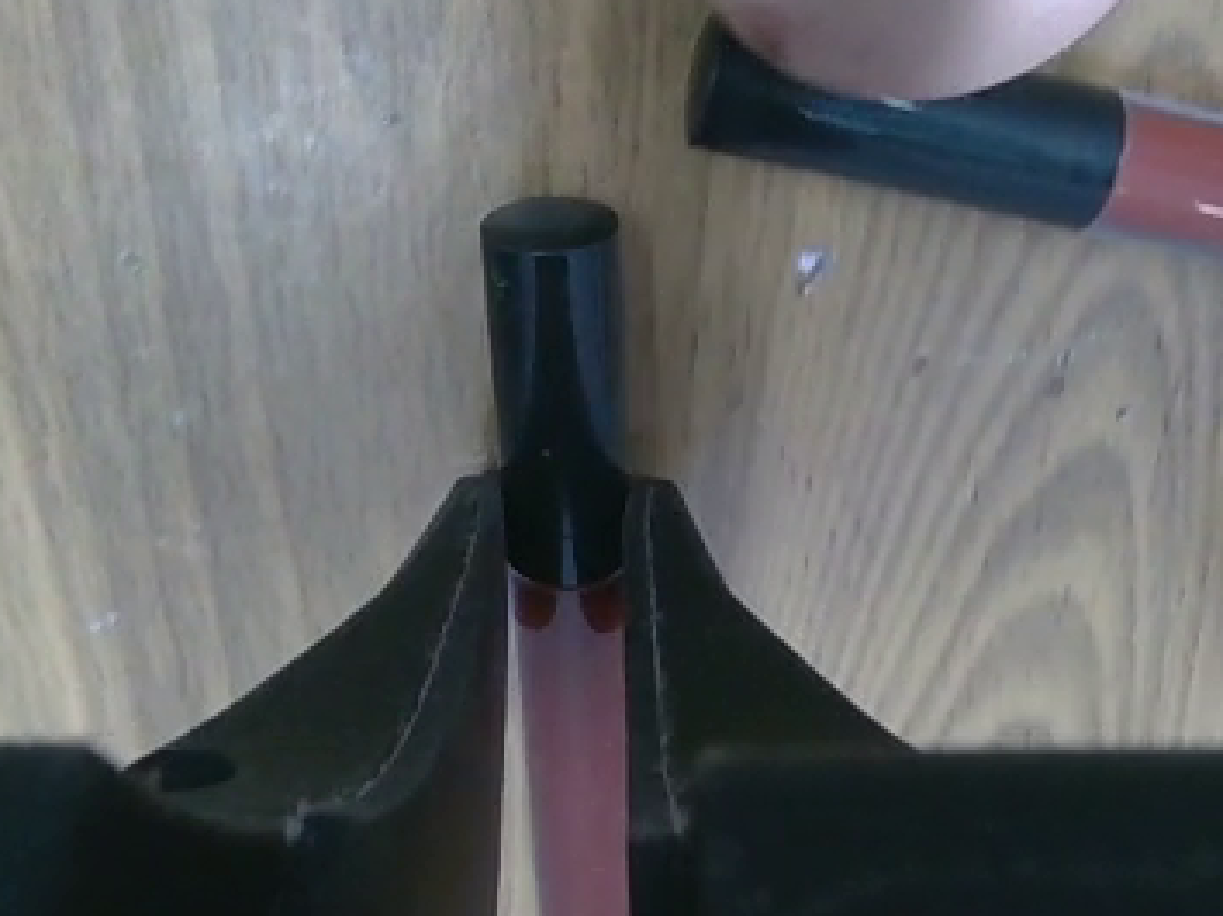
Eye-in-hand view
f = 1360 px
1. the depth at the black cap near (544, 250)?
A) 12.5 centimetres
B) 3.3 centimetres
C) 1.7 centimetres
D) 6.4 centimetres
A) 12.5 centimetres
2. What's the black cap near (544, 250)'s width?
1.2 centimetres
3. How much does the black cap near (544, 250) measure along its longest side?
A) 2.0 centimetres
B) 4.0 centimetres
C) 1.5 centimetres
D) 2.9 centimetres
B) 4.0 centimetres
